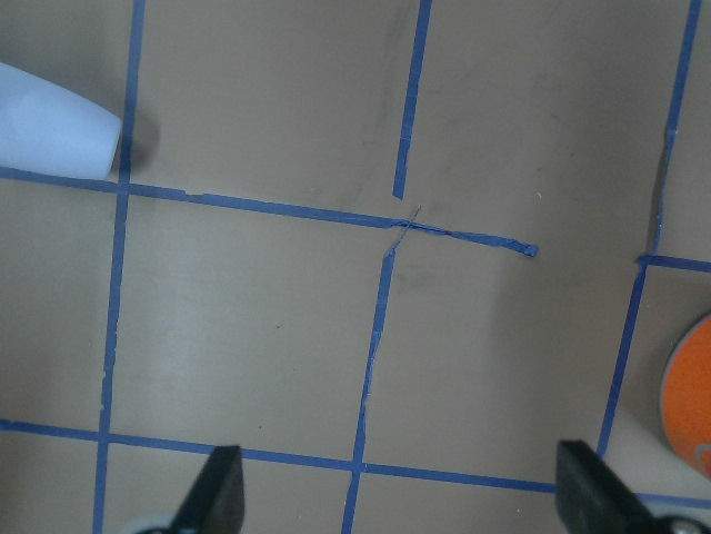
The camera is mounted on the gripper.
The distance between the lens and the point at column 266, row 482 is 502 millimetres.
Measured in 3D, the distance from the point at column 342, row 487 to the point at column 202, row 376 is 174 millimetres.
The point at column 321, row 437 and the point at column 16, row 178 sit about 365 millimetres from each other.
